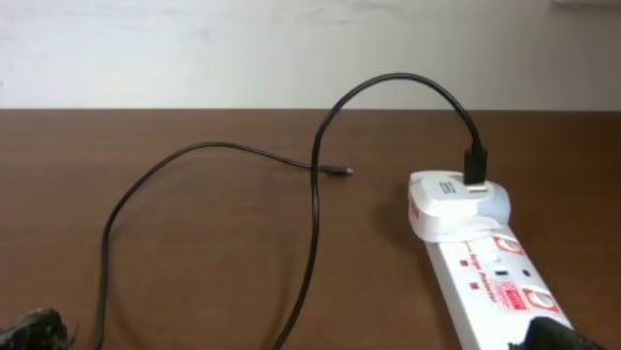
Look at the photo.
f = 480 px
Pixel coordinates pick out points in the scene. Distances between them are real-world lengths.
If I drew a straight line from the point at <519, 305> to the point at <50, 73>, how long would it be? About 0.582m, straight-line.
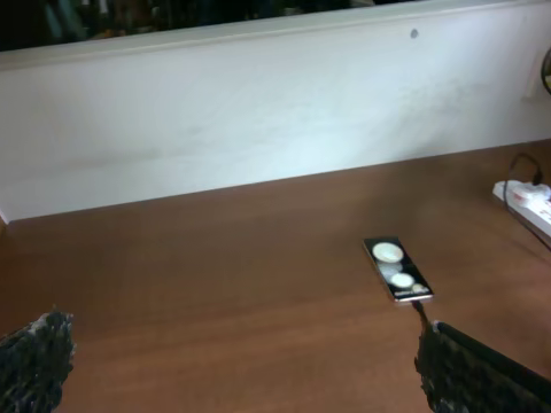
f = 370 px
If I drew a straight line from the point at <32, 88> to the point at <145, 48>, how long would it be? About 0.254m, straight-line.
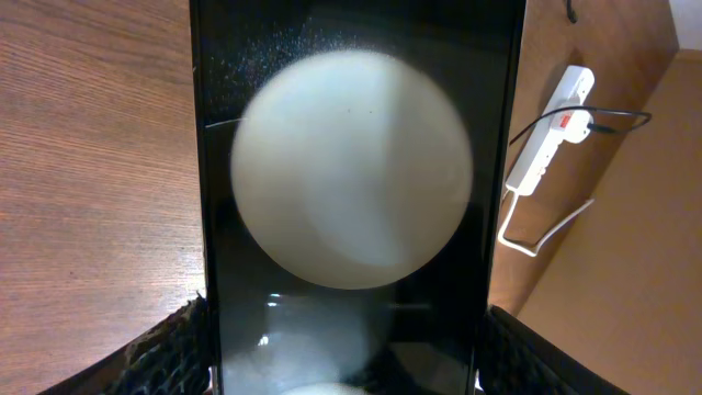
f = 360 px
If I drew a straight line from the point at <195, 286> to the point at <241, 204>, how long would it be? About 0.280m, straight-line.
